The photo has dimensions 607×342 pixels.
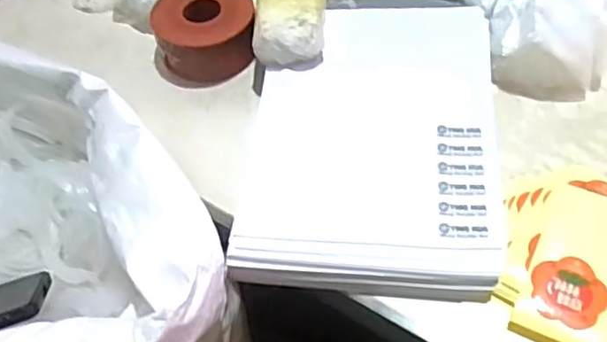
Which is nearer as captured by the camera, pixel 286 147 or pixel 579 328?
pixel 579 328

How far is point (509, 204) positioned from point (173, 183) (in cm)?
27.2

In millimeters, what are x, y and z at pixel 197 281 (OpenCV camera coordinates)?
(-71, 74, 428)

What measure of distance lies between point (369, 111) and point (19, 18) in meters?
0.42

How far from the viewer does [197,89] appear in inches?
24.08

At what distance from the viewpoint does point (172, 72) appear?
2.046 ft

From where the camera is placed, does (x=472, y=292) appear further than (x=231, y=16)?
No

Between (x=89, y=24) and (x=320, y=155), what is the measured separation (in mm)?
324

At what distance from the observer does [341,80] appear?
56.8cm

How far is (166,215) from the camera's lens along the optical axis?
0.46 metres

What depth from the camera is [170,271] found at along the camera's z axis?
0.42 m

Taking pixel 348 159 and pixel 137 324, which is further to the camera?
pixel 348 159

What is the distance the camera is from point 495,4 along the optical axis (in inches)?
24.37

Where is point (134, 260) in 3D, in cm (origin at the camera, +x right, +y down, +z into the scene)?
(-11.4, 6.0, 43.1)

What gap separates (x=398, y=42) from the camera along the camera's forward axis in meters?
0.59

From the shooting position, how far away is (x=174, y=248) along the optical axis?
44.2 cm

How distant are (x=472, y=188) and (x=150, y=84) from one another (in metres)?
0.32

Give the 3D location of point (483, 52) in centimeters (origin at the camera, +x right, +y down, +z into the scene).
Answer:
(16.6, -10.9, 57.1)

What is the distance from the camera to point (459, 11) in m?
0.61

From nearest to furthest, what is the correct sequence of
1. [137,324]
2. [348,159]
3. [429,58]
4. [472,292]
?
[137,324] < [472,292] < [348,159] < [429,58]

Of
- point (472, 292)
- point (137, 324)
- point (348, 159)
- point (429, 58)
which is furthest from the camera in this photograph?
point (429, 58)

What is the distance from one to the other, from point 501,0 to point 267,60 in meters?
0.24

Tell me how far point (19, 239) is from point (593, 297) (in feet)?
1.57
